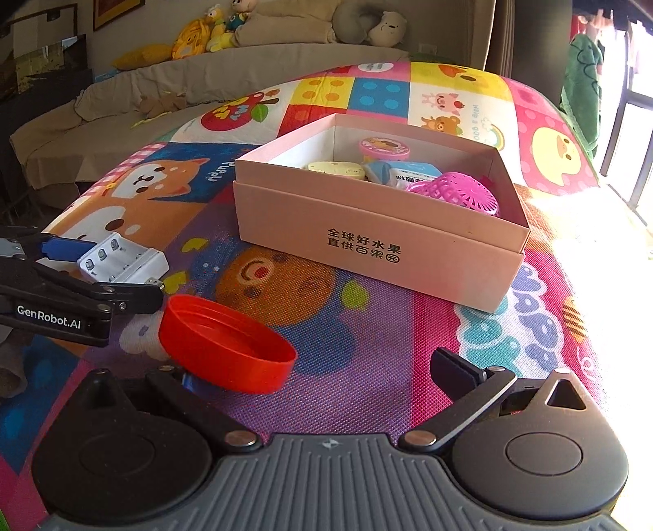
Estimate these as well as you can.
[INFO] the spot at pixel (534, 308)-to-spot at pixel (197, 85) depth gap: 39.0in.
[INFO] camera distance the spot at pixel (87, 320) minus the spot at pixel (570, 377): 1.2in.
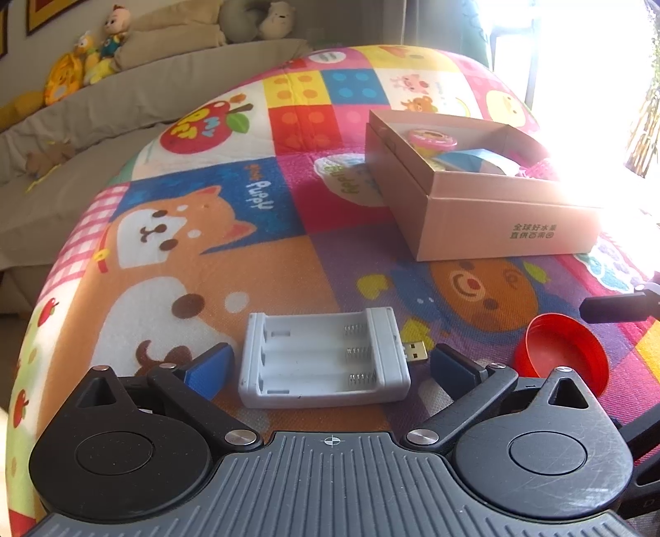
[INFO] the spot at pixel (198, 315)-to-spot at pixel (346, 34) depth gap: 33.0in.
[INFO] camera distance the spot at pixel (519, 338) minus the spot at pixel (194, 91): -30.4in.
